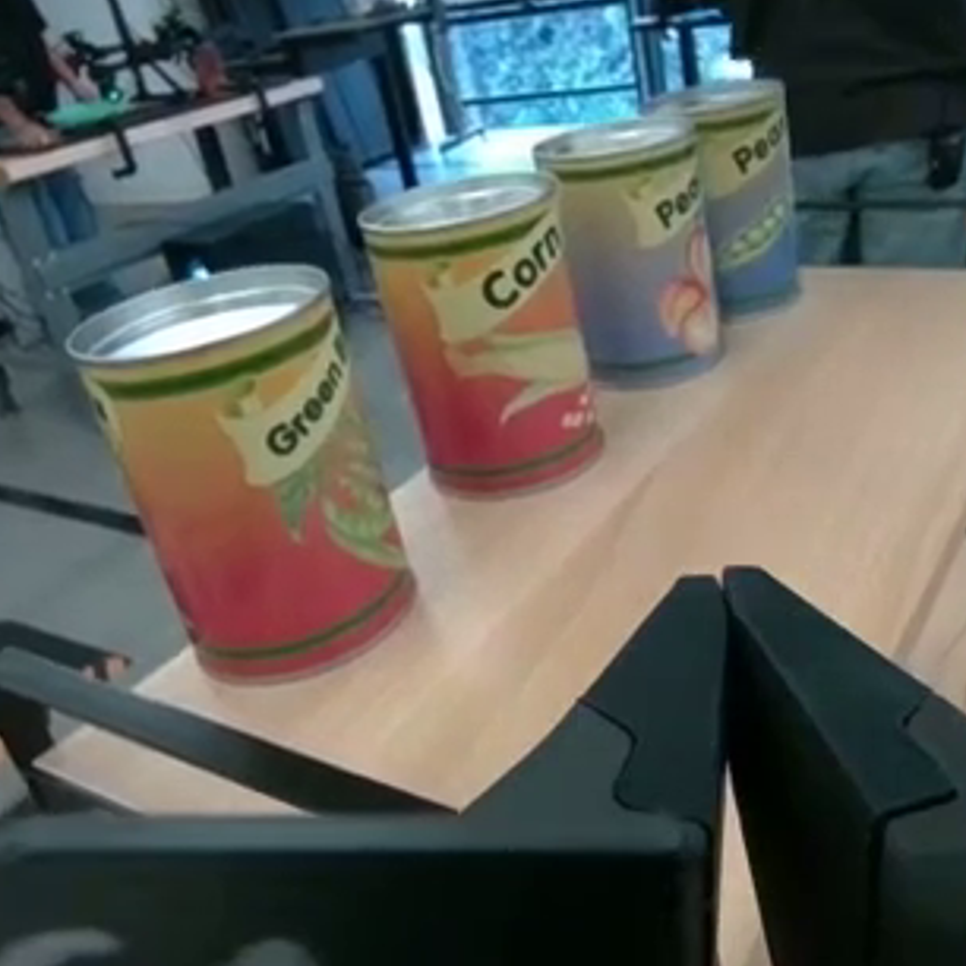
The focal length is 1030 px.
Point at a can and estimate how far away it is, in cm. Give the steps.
Pixel: (213, 361)
Opposite edges: (138, 507), (371, 441)
Apparent size = sqrt((371 - 138)^2 + (507 - 441)^2) = 242 px
Actual size ≈ 6.1 cm
Distance = focal length * actual size / apparent size = 1030 * 6.1 / 242 = 26.0 cm
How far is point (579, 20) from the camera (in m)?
4.656
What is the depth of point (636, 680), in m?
0.078
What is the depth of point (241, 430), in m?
0.251
